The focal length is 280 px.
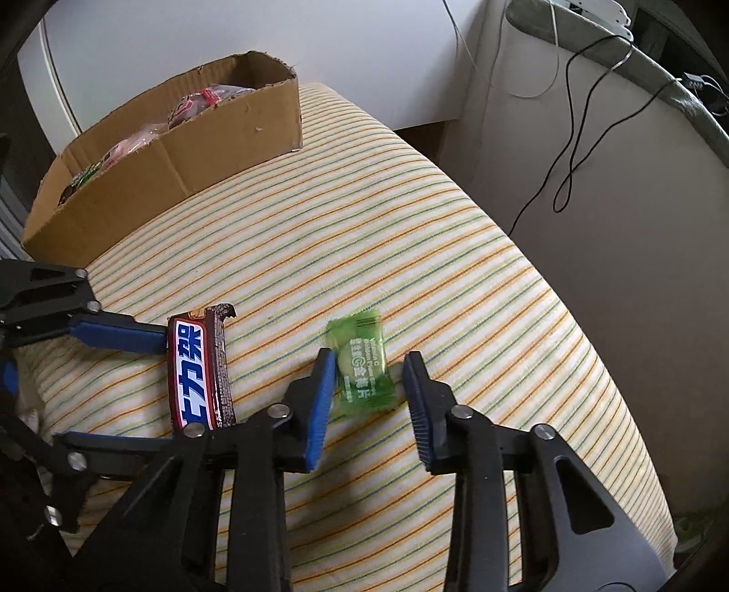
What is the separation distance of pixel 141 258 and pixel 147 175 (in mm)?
57

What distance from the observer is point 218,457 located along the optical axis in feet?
0.19

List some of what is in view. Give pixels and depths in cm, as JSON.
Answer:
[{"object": "cardboard box", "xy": [191, 150], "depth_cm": 14.2}, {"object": "green candy", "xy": [359, 364], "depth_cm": 11.5}, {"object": "striped cushion", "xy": [455, 237], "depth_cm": 16.0}]

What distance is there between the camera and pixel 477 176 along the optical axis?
1.711 feet

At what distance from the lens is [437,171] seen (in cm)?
19.1

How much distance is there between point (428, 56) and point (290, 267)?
0.43 metres

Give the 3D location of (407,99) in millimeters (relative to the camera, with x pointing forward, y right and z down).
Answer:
(398, 69, -318)

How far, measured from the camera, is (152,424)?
0.10 metres

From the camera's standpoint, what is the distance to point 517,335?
132 mm

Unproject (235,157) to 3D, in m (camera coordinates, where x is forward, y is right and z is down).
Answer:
(0.171, -0.094, -0.093)

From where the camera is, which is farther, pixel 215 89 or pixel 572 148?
pixel 572 148

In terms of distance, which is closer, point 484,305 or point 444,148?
point 484,305

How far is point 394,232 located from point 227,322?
0.10m

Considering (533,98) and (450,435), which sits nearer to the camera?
(450,435)

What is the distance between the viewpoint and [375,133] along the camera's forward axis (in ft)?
0.69

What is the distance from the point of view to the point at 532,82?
0.30 m

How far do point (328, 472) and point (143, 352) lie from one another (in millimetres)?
106

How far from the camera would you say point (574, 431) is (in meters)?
0.11
